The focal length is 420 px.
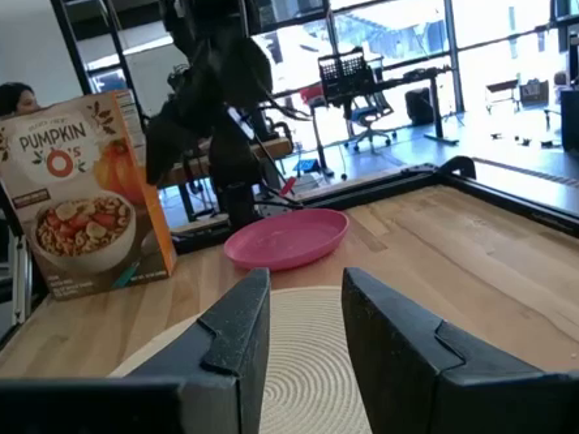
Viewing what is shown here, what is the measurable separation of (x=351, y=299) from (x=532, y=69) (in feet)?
16.009

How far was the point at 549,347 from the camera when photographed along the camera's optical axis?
0.343 meters

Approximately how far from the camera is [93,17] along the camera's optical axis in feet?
8.325

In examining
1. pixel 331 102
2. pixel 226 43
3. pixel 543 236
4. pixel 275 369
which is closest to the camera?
pixel 275 369

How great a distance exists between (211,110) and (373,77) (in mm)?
3930

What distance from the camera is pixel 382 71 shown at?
4.161 meters

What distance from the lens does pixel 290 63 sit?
4.061 meters

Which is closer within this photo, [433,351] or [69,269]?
[433,351]

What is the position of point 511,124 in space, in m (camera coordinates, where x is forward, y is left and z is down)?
(4.282, -2.218, -0.924)

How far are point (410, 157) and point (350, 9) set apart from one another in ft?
5.073

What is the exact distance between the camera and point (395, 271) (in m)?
0.516

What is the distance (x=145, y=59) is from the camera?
3.143 m

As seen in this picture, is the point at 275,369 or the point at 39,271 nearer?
the point at 275,369

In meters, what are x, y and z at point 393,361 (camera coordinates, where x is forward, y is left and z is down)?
(0.075, -0.018, 0.026)

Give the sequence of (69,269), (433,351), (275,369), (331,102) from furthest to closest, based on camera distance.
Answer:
(331,102) → (69,269) → (275,369) → (433,351)

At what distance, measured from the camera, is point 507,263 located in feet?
1.562

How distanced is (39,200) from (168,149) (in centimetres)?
25.5

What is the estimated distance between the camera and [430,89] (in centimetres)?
421.9

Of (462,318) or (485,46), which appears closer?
(462,318)

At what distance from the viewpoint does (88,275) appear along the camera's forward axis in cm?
64.6

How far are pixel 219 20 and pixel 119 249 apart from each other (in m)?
0.364

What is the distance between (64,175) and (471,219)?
23.08 inches

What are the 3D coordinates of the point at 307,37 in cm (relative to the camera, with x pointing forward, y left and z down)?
(404.2, -16.5, -171.5)
